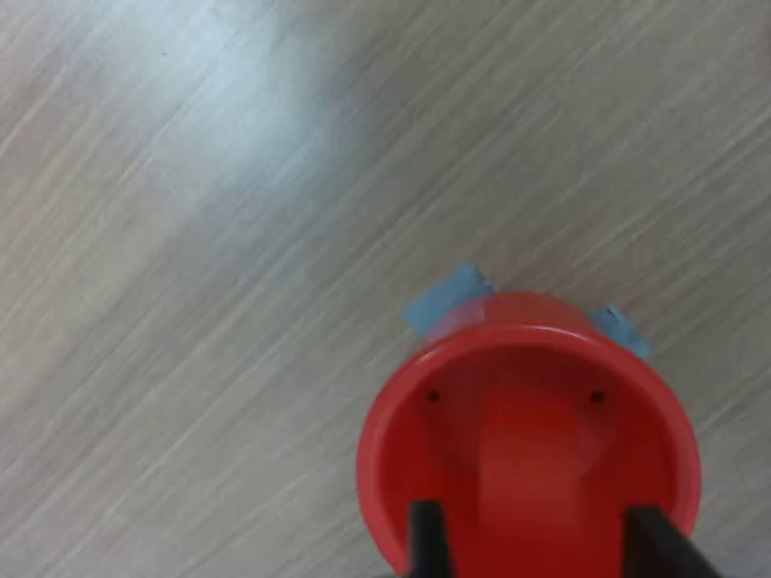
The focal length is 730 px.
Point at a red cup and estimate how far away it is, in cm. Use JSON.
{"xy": [523, 420], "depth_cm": 27.7}
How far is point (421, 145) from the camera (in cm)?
26.3
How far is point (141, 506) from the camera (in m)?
0.315
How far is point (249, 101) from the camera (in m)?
0.267
